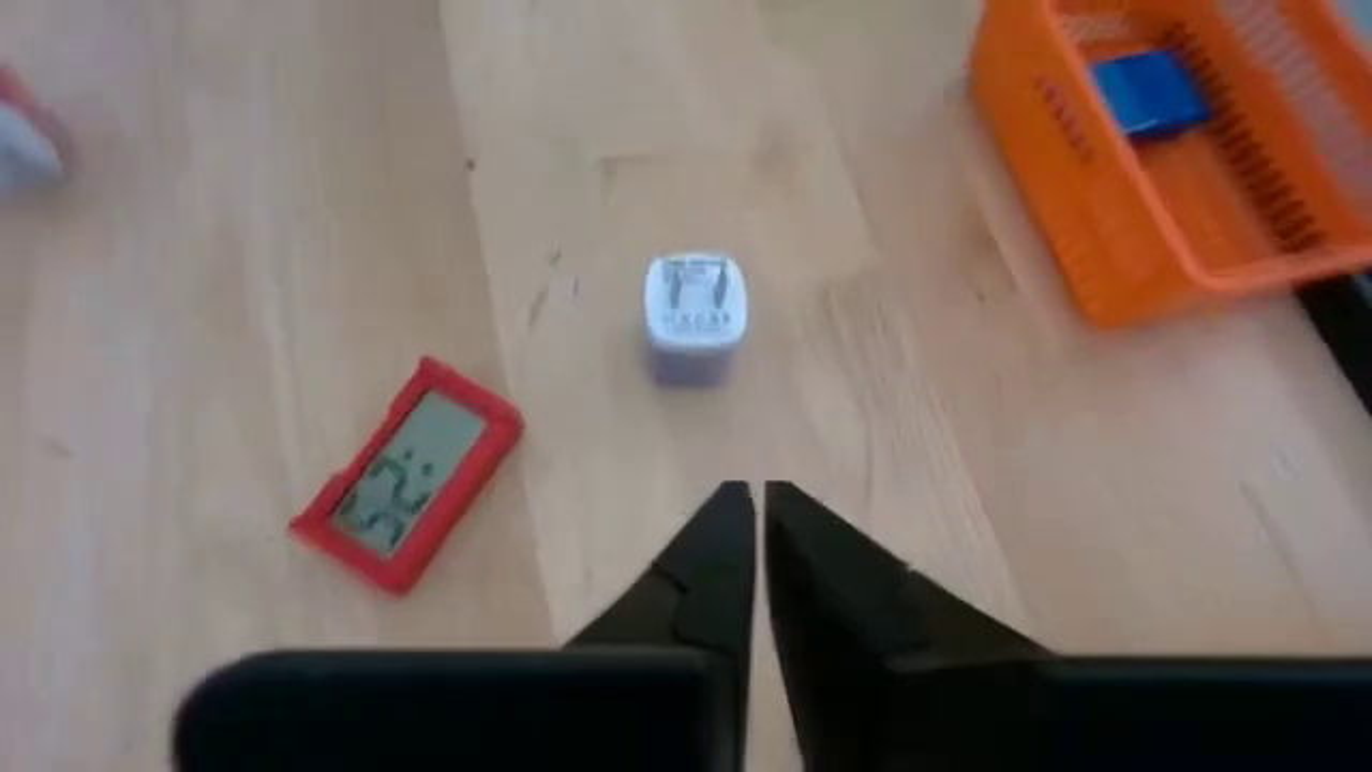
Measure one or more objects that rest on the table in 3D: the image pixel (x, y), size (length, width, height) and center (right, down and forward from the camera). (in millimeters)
1. white cube charger: [695, 303], [30, 29, 34], [2, -18, 217] mm

